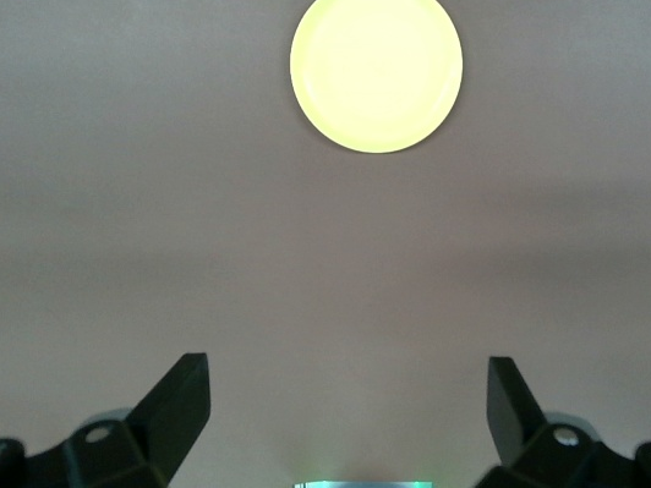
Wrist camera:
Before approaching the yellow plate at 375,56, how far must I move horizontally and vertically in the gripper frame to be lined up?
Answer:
right 0.004 m, up 0.169 m
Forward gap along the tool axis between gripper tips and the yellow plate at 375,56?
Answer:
0.372 m
